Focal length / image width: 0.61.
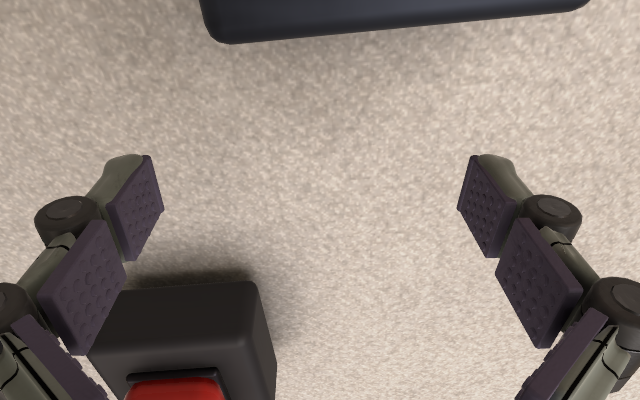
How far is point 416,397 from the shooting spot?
1.248 ft

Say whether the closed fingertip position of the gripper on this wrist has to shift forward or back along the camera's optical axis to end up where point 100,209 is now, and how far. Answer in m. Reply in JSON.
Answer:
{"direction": "back", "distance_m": 0.030}

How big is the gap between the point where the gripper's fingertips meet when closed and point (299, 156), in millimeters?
87

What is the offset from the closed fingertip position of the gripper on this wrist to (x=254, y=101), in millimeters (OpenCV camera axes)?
(-31, -44, 66)

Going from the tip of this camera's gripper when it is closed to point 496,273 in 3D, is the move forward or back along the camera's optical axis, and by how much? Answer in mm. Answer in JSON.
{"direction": "back", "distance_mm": 22}

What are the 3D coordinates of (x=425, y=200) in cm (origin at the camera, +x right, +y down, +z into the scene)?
(6.5, 0.0, 24.5)

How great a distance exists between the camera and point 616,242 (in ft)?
0.886

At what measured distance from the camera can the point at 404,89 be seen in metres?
0.204

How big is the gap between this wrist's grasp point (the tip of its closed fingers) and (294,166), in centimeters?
9.0

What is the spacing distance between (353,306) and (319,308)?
0.026 meters

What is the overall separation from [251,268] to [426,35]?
0.592 ft

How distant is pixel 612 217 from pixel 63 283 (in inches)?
11.72

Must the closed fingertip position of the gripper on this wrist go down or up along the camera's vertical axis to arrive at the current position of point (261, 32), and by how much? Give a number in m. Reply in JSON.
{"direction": "up", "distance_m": 0.048}

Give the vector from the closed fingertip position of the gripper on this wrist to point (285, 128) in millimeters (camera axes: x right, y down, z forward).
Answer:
(-16, -32, 75)

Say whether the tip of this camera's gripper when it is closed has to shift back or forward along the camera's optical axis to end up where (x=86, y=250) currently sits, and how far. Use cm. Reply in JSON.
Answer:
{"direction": "back", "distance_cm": 4.5}

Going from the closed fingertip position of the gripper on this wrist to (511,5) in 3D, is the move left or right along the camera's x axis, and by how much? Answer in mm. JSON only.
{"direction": "right", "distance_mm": 64}

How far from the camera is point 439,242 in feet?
0.871

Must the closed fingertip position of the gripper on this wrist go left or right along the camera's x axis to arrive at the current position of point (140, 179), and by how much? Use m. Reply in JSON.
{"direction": "left", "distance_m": 0.053}

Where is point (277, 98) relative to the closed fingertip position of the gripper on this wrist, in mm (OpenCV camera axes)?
(-19, -46, 65)

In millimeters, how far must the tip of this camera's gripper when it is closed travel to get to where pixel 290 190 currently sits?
99
